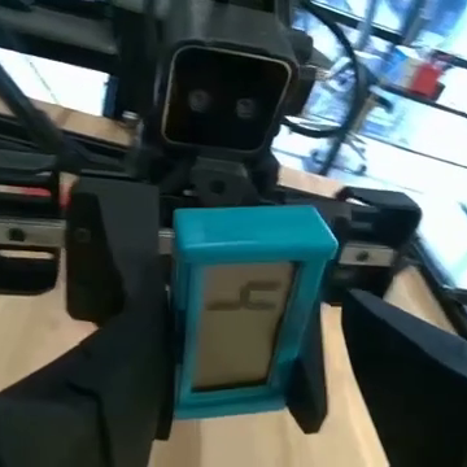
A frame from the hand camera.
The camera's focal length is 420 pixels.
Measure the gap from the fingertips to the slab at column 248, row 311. 1.0 cm.
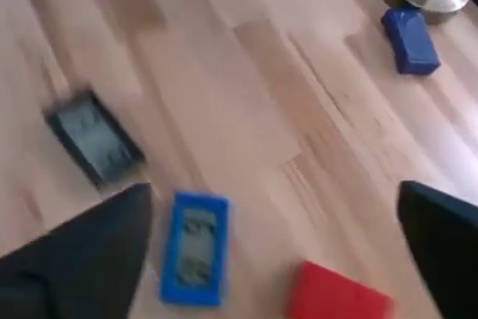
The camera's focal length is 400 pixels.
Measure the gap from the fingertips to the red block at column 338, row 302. 15.5 cm.
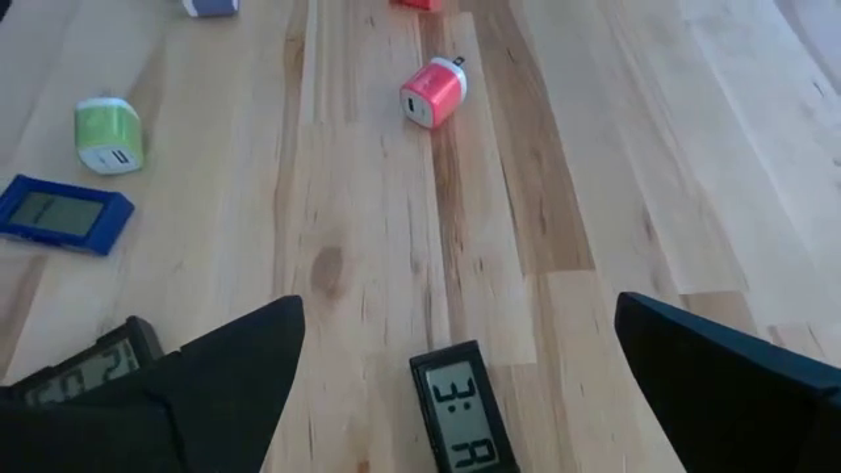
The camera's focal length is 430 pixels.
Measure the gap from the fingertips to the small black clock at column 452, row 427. 11.1 cm.
